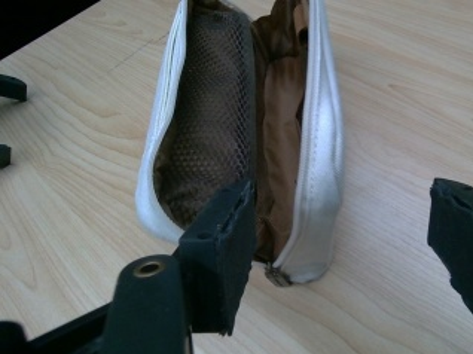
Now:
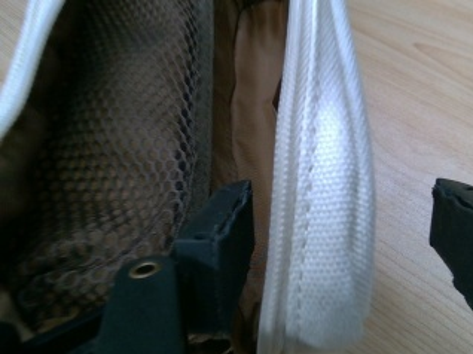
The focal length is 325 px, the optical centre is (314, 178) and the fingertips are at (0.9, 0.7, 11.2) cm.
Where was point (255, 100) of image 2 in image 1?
[278, 123]
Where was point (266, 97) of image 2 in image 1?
[286, 121]
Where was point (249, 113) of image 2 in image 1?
[274, 131]
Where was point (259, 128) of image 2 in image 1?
[281, 142]
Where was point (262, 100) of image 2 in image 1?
[283, 123]
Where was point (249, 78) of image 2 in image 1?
[273, 108]
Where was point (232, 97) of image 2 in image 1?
[263, 120]
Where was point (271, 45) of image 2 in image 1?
[288, 87]
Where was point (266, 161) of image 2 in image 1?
[287, 160]
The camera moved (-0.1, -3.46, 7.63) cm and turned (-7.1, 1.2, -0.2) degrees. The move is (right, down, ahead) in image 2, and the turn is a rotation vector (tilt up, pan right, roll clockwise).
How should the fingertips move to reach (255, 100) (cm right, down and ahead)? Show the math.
Same point in image 1: (278, 123)
Lens distortion: small
Corrected for the turn = (278, 123) rotated by (7.1, -1.2, 0.2) degrees = (270, 80)
Disparity in y = 80 - 100 = -20 px
Pixels from centre = 80 - 178 = -98 px
Depth = (focal length × move down - pixels from centre × move ahead) / disparity = (325 × (-3.46) - (-98) × 7.63) / (-20) = (-1124.5 - (-747.74)) / (-20) = -376.76 / (-20) = 18.8 cm
Right of the camera = (x - centre x) × depth / focal length = (255 - 314) × 18.8 / 325 = -3.4 cm
Down from the camera = (y - centre y) × depth / focal length = (100 - 178) × 18.8 / 325 = -4.5 cm
From the fingertips = (right, down, depth) - fingertips = (-3.4, -4.5, 18.8) - (0.9, 0.7, 11.2) = (-4.3, -5.2, 7.6) cm
Between the fingers? no
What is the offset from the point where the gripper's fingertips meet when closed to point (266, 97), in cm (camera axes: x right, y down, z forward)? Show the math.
Same point in image 1: (286, 121)
Lens distortion: small
Corrected for the turn = (286, 121) rotated by (7.1, -1.2, 0.2) degrees = (278, 78)
Disparity in y = 78 - 97 = -19 px
Pixels from centre = 78 - 178 = -100 px
Depth = (focal length × move down - pixels from centre × move ahead) / disparity = (325 × (-3.46) - (-100) × 7.63) / (-19) = (-1124.5 - (-763)) / (-19) = -361.5 / (-19) = 19.0 cm
Right of the camera = (x - centre x) × depth / focal length = (266 - 314) × 19.0 / 325 = -2.8 cm
Down from the camera = (y - centre y) × depth / focal length = (97 - 178) × 19.0 / 325 = -4.7 cm
From the fingertips = (right, down, depth) - fingertips = (-2.8, -4.7, 19.0) - (0.9, 0.7, 11.2) = (-3.7, -5.4, 7.8) cm
Between the fingers? no
